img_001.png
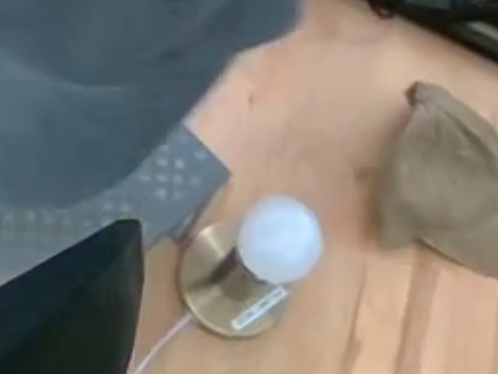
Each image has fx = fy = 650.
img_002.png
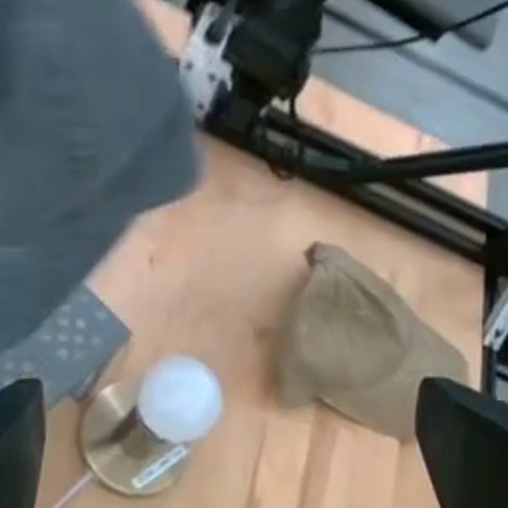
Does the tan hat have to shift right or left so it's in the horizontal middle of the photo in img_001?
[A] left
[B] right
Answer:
A
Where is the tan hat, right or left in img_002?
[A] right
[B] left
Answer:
A
